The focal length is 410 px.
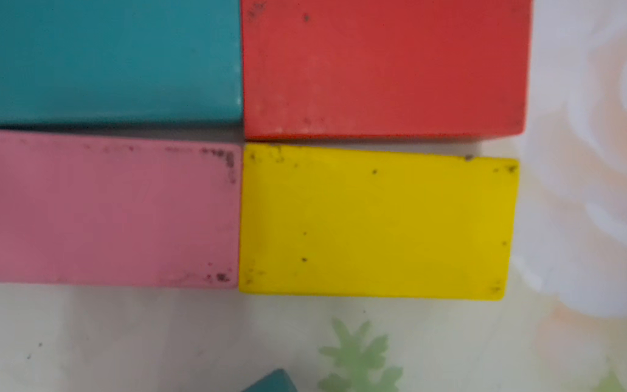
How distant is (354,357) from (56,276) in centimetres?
7.3

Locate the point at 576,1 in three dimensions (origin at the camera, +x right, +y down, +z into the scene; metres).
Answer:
(0.064, -0.043, 0.112)

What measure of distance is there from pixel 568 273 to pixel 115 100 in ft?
0.389

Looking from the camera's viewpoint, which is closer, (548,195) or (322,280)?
(322,280)

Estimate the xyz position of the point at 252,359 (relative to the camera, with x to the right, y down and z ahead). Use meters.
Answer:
(-0.016, 0.039, 0.100)

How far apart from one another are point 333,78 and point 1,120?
6.5 centimetres

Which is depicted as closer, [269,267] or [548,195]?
[269,267]

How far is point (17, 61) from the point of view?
76 millimetres

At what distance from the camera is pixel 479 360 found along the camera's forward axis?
112mm

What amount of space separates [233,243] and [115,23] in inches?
1.79

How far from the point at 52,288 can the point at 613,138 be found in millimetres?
146

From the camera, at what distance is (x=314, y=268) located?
0.287ft

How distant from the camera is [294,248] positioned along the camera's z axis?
8.6cm

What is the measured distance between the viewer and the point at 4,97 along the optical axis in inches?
2.97

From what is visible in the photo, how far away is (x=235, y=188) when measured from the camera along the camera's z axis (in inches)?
3.29

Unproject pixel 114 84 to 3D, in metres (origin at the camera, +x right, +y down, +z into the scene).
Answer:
(-0.039, -0.020, 0.079)

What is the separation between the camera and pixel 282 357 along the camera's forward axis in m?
0.101

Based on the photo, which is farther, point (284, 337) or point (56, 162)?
point (284, 337)

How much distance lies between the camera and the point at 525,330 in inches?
4.47

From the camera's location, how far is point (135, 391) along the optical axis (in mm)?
95

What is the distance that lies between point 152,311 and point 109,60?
0.175ft
